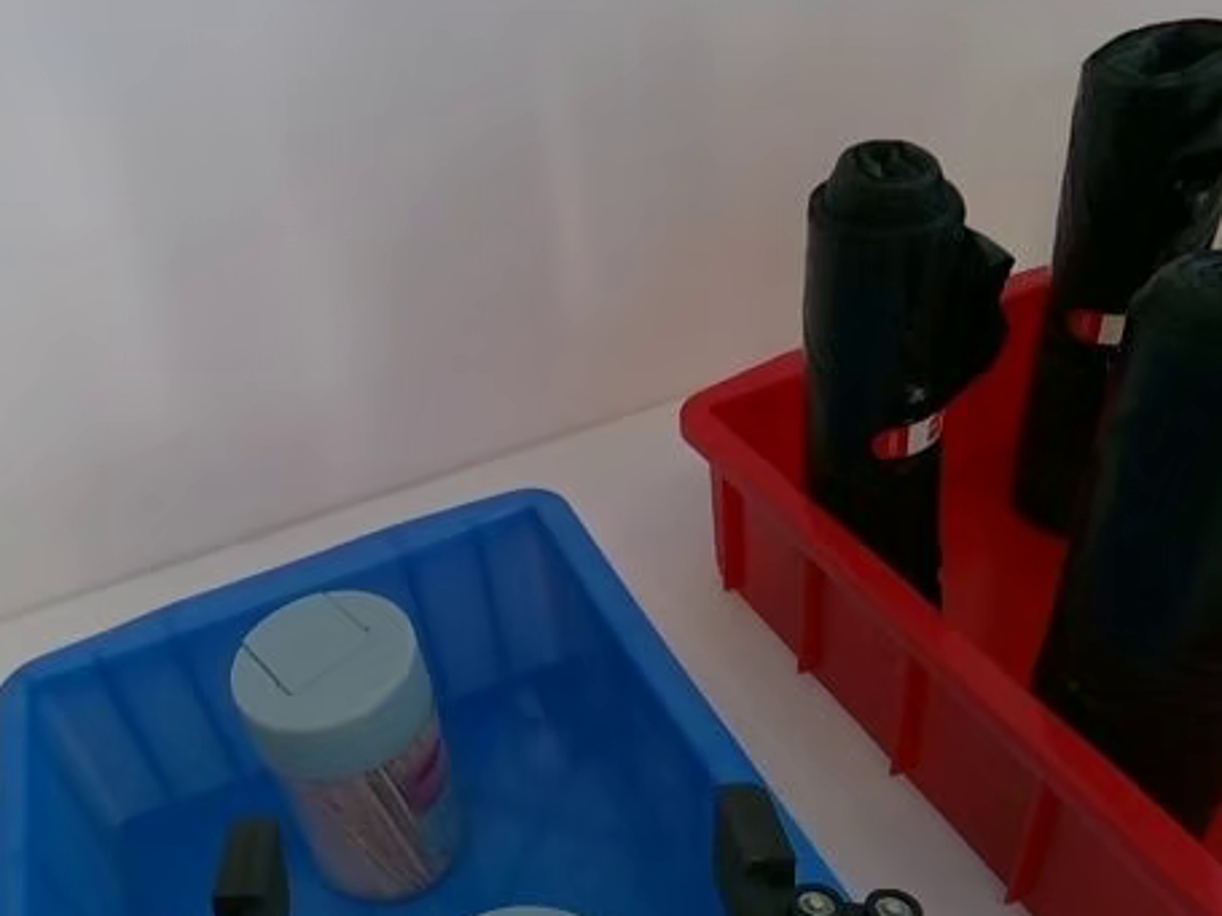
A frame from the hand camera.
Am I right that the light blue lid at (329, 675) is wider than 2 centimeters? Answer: Yes
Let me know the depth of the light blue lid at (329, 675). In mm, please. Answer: 262
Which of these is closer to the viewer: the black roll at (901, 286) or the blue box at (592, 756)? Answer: black roll
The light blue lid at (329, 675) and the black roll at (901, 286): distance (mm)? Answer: 171
